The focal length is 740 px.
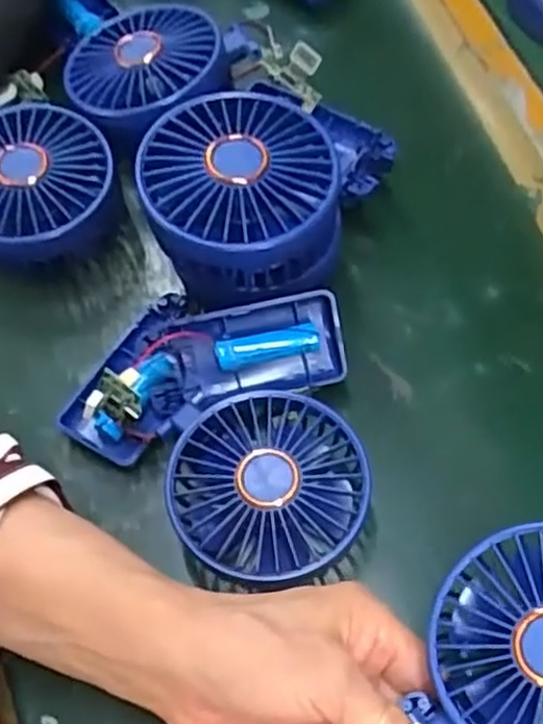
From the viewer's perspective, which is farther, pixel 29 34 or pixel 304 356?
pixel 29 34

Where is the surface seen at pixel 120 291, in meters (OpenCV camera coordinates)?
(-0.080, -0.035, 0.430)

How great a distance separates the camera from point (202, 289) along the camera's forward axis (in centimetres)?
39.4

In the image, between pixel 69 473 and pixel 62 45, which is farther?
pixel 62 45

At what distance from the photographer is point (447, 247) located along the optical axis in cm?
43.1

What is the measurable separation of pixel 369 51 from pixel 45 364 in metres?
0.292

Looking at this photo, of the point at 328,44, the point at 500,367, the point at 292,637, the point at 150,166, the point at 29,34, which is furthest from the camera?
the point at 328,44

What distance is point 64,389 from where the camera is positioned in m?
0.401

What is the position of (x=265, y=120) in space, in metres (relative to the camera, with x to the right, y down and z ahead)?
(-0.001, -0.105, 0.358)

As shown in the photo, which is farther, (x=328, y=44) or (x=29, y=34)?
(x=328, y=44)

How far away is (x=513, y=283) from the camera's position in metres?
0.414

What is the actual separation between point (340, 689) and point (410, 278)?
0.252 m

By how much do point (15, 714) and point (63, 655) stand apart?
0.069 meters

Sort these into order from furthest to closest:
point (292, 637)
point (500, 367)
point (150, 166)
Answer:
point (500, 367) > point (150, 166) > point (292, 637)

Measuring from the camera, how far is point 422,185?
1.515 feet

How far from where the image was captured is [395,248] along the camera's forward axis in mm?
441

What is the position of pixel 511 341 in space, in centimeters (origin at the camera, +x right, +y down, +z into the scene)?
(12.9, -1.1, 39.4)

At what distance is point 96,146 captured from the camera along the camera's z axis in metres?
0.428

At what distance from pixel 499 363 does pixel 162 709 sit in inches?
9.54

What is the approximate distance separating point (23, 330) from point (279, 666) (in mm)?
265

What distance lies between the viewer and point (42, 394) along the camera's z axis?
1.319 ft

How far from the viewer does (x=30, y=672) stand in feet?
1.031

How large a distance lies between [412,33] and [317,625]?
0.408 metres
